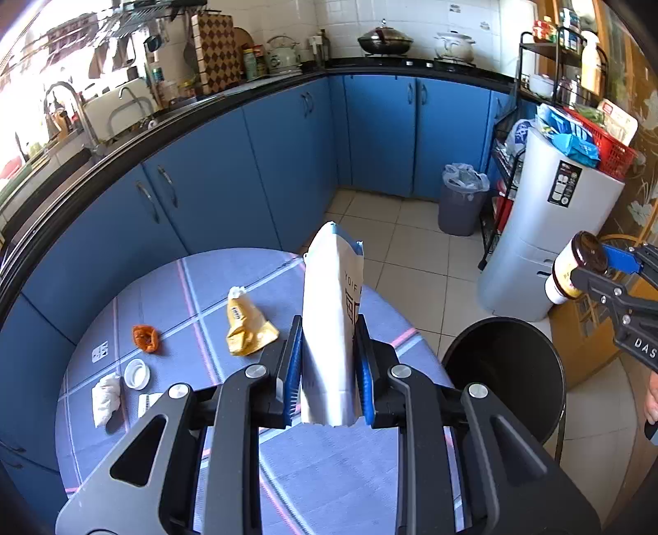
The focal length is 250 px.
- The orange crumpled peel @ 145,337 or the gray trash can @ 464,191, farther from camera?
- The gray trash can
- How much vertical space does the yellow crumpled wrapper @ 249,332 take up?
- Around 1.4 inches
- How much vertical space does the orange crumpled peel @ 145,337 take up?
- Around 0.8 inches
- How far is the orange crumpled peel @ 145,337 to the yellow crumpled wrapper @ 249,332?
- Around 6.1 inches
